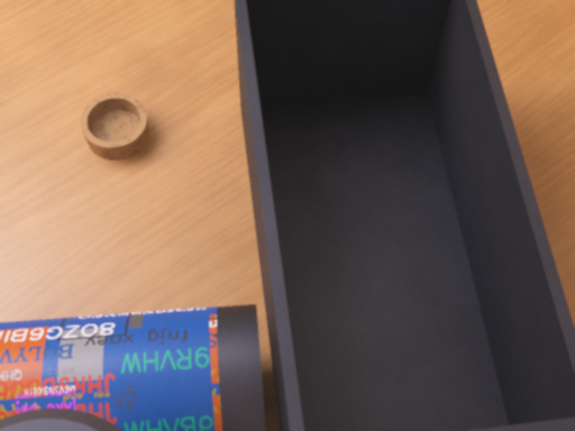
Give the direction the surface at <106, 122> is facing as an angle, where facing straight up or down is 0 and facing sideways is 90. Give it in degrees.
0
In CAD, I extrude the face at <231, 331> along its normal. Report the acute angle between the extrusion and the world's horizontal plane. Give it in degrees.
69
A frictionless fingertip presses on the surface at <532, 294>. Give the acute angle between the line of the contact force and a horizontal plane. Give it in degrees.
0
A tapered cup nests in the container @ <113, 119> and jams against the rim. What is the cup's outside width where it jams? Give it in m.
0.025
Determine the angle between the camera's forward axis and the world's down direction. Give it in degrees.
28
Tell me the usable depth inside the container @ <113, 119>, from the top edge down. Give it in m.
0.009
